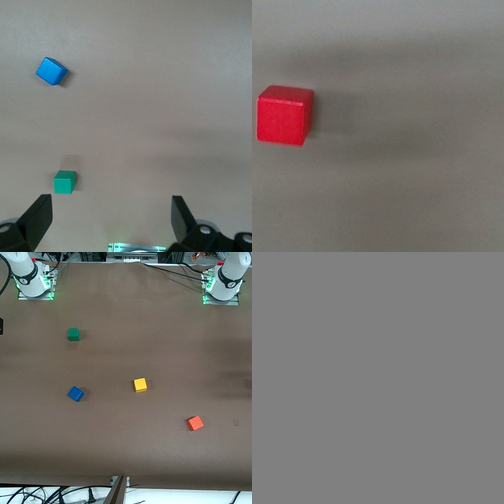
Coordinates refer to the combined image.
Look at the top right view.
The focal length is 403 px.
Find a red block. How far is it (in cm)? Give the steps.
Position in the image: (286, 114)
Edges: (281, 144), (287, 87)
Span in the image = sqrt((287 - 281)**2 + (144 - 87)**2) = 57 px
Physical span ~ 6.3 cm
Distance = focal length * physical span / span in the image = 403 * 6.3 / 57 = 44.5 cm
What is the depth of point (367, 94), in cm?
44.9
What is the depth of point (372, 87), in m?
0.45
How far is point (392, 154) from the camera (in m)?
0.47
